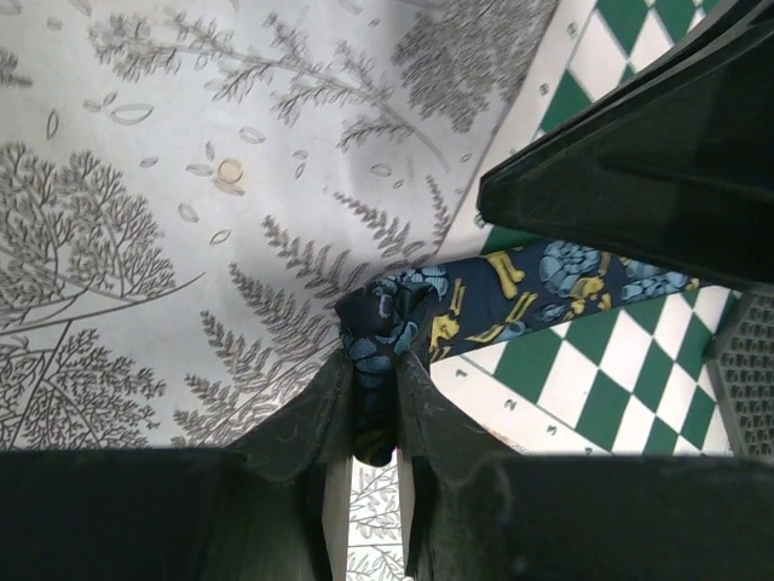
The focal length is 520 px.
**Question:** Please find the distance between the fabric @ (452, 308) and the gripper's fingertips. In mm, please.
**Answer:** around 64 mm

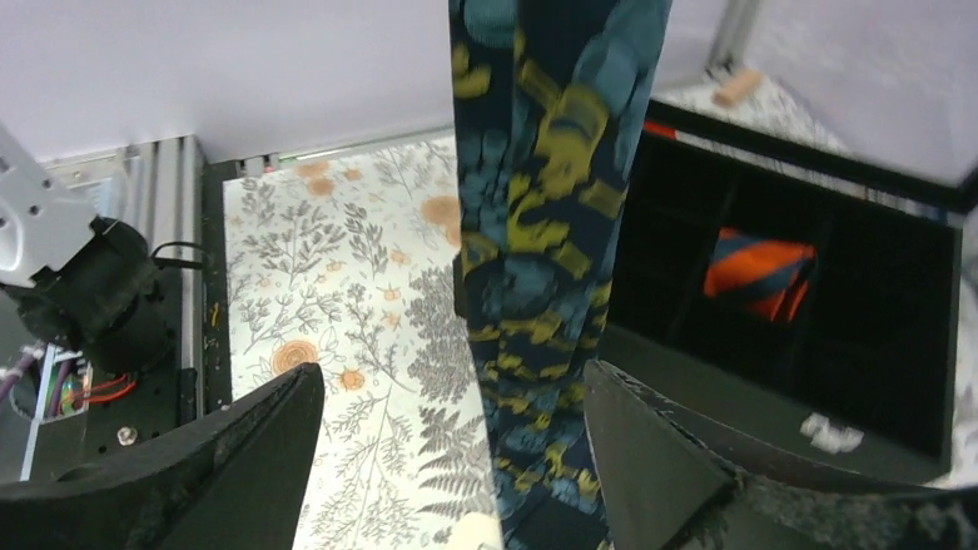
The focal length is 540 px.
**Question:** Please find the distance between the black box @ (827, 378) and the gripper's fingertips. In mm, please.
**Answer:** around 397 mm

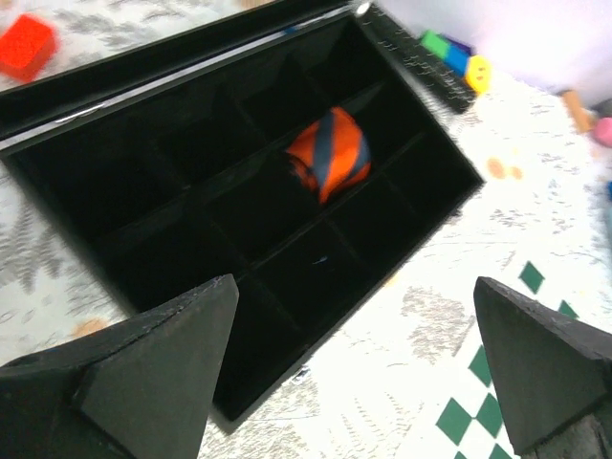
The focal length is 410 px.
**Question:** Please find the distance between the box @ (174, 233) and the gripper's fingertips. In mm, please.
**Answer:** around 267 mm

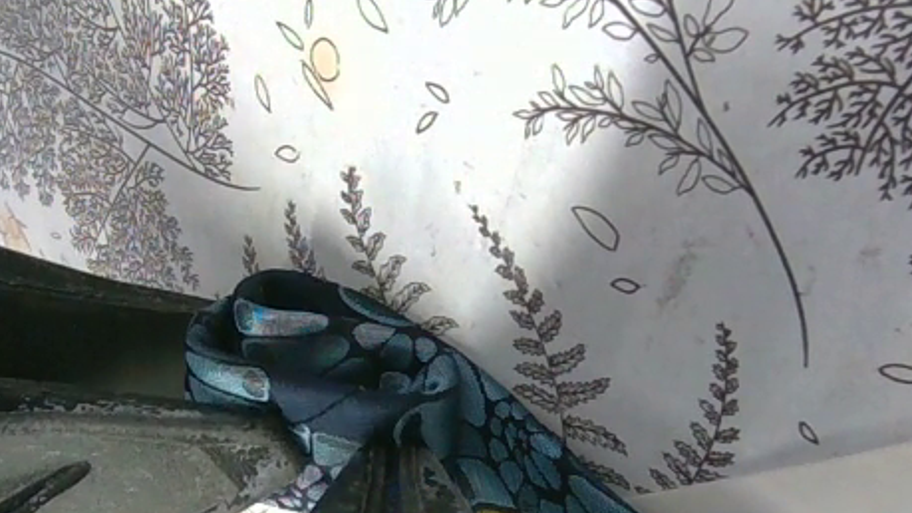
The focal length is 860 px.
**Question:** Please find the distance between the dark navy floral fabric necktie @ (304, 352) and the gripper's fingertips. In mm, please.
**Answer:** around 25 mm

